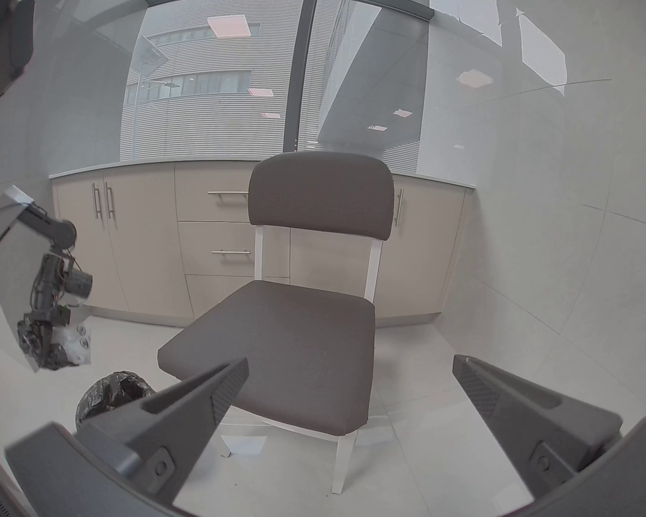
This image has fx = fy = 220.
### Which is farther from the spot the photo was taken from, point (333, 326) or point (362, 72)? Reply in plain English.
Of the two, point (333, 326) and point (362, 72), the farther is point (362, 72).

### Tell me how much more distant point (440, 385) is than point (335, 422). Reply in plain English.
The extra depth of point (440, 385) over point (335, 422) is 501 mm.

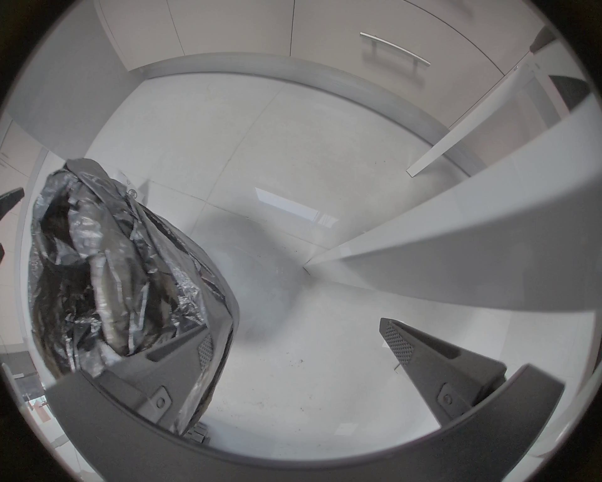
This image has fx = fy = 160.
### Which is farther from the spot the photo was taken from, point (240, 281) or point (328, 113)? Reply in plain English.
Of the two, point (240, 281) and point (328, 113), the farther is point (328, 113).

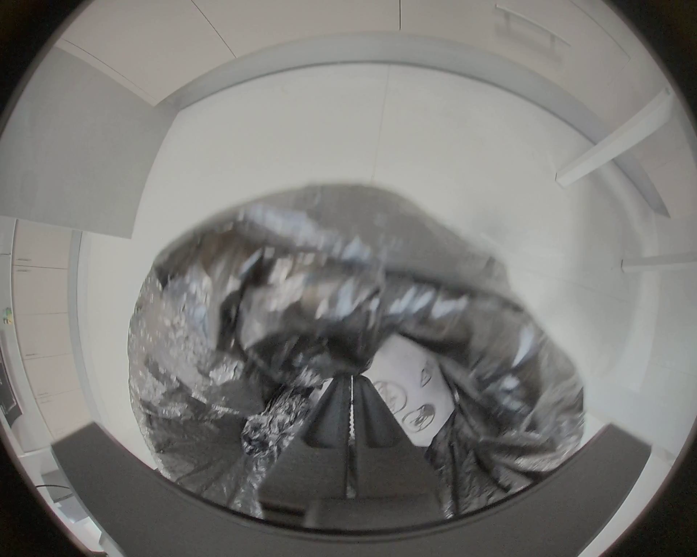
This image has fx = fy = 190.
### Which is farther from the spot the photo was taken from, point (215, 134) or point (442, 188)? Reply in plain English.
Of the two, point (215, 134) and point (442, 188), the farther is point (215, 134).

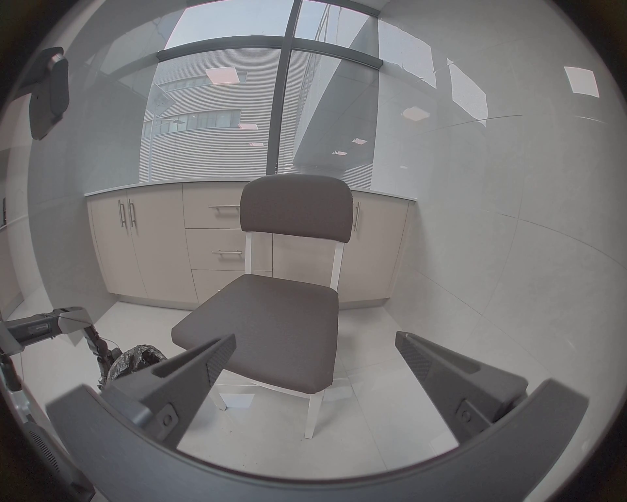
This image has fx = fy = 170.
### Which is farther from the spot the photo was taken from, point (309, 287) or point (224, 204)? Reply in plain English.
Of the two, point (309, 287) and point (224, 204), the farther is point (224, 204).

